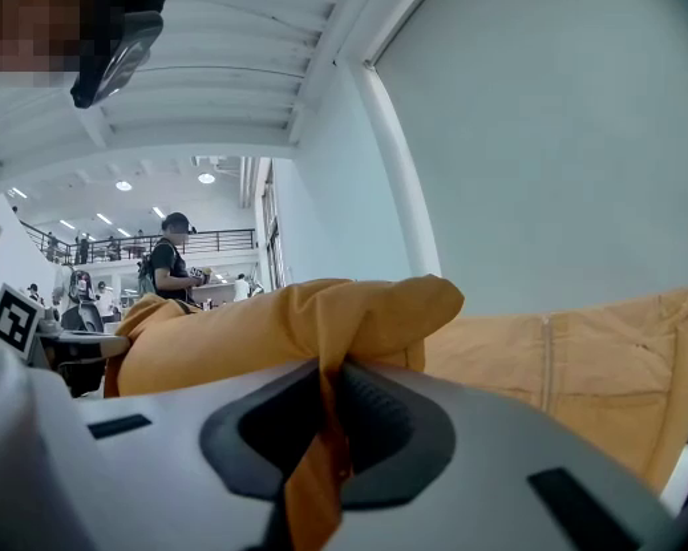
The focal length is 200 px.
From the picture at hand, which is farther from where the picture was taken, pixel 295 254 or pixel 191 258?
pixel 191 258

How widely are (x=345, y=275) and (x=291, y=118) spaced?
1.621 m

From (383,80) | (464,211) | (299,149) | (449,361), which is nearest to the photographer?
(449,361)

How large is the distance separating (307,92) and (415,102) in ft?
3.173

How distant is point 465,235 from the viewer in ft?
2.350

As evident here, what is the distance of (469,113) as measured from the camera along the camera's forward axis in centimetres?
56.8

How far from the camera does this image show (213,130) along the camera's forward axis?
1.367 meters

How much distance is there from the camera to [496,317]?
1.566 feet

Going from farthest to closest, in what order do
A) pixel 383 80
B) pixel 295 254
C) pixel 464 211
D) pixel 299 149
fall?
pixel 295 254
pixel 299 149
pixel 383 80
pixel 464 211

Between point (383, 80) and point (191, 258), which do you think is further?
point (191, 258)

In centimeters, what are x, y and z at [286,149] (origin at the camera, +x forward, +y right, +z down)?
(174.7, -57.9, -128.3)

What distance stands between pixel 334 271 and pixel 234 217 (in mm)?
5063

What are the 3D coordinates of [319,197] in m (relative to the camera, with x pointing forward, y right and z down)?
(1.469, -0.188, -0.611)

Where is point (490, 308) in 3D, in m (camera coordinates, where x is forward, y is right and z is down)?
(0.658, 0.547, 0.131)

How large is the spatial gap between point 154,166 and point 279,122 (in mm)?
5318

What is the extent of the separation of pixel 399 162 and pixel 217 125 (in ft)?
5.914

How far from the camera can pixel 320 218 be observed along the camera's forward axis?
1492 millimetres

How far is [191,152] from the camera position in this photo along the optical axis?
4.476ft

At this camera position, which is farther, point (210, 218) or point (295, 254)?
point (210, 218)

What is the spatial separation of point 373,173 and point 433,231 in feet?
1.292

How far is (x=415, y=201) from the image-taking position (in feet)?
2.749

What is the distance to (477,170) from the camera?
0.618m

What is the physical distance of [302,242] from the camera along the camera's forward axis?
6.433 ft
